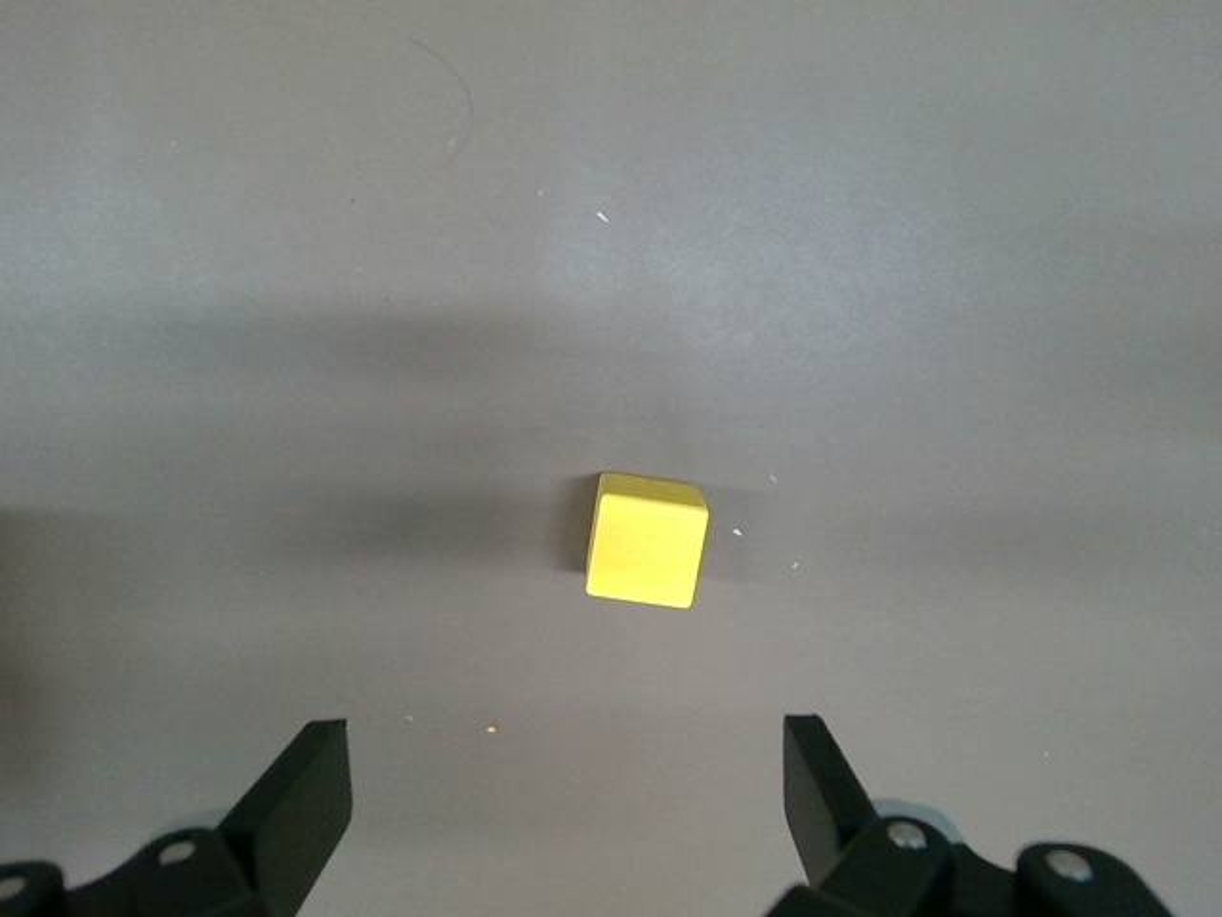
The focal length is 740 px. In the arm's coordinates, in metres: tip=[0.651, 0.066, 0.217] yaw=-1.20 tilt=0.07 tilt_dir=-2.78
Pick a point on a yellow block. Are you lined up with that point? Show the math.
Yellow block: pixel (648, 543)
Where the gripper would land: (590, 498)
Error right in the image ≈ 0.026 m
Error up in the image ≈ -0.009 m
Image right, in the arm's axes = (cos(yaw), sin(yaw)) = (cos(-1.20), sin(-1.20)) = (0.362, -0.932)
Image up, in the arm's axes = (-sin(yaw), cos(yaw)) = (0.932, 0.362)
Move = error right · image right + error up · image up = 0.026 · (0.362, -0.932) + (-0.009) · (0.932, 0.362) = (0.001, -0.027) m
Goal = tip + move = (0.651, 0.066) + (0.001, -0.027) = (0.652, 0.039) m
Distance to move = √(0.001² + (-0.027)²) = 0.027 m
Lined up (within 0.02 m)? 0.027 ≥ 0.02, so no
